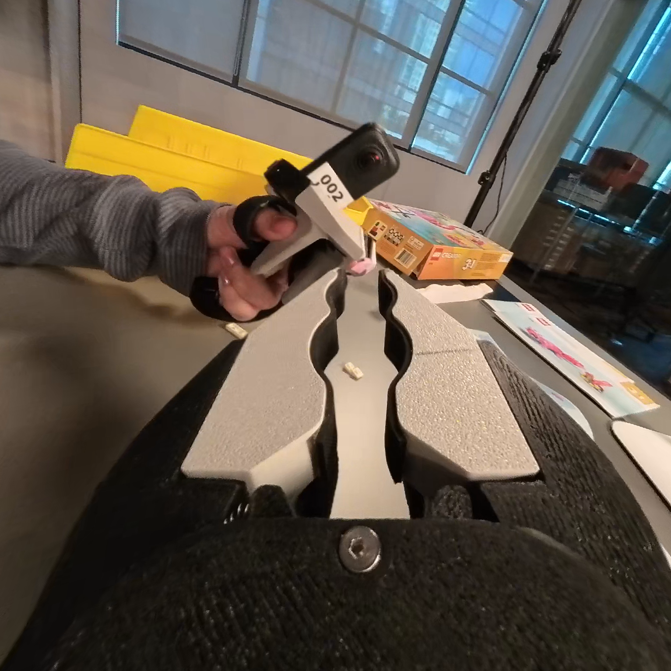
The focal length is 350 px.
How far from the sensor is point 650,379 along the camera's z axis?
2385mm

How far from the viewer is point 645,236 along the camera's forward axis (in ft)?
11.780

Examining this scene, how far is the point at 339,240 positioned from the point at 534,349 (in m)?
0.391

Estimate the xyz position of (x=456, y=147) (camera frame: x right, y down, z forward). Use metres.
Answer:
(1.202, -1.870, 3.200)

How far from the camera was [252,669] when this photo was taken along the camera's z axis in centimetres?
4.5

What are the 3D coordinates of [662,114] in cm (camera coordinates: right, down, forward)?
(369.7, -251.1, 344.9)

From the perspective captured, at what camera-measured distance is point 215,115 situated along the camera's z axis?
2514 millimetres

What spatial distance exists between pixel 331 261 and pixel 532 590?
7.00 inches

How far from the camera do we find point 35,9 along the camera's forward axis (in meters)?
1.848

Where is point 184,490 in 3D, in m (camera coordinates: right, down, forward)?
(-0.026, 0.026, 0.067)

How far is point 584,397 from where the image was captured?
391mm

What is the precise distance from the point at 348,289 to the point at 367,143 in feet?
0.651

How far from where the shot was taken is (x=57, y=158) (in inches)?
89.16

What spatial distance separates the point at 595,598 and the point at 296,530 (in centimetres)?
4.0

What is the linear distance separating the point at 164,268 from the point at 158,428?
0.228m

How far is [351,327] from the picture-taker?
36.4 cm

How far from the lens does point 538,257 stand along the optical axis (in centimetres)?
345.9

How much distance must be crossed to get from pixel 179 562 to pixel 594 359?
58.1 centimetres
